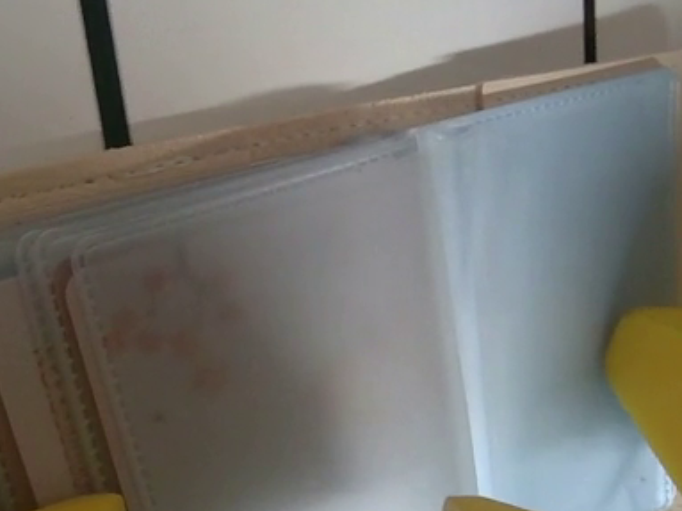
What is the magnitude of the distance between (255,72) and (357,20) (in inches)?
0.80

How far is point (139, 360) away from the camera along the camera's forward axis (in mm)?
90

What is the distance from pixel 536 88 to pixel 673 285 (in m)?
0.056

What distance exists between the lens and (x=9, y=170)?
0.084 meters

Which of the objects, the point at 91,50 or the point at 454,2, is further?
the point at 454,2

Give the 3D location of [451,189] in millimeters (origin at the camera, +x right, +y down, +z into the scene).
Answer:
(18, -11, 117)

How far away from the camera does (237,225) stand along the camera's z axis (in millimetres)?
96

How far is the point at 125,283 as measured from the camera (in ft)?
0.287

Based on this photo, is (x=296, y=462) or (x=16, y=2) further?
(x=296, y=462)

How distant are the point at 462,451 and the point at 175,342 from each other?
0.196ft

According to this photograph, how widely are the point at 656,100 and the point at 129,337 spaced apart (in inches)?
4.52

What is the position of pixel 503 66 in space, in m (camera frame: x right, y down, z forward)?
(0.029, -0.034, 0.132)

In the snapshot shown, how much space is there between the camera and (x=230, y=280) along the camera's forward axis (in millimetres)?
96

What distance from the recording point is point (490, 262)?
12.5 cm

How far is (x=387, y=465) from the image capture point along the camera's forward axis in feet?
0.379

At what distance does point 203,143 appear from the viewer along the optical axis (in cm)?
9.8

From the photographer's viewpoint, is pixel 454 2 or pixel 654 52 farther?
pixel 654 52
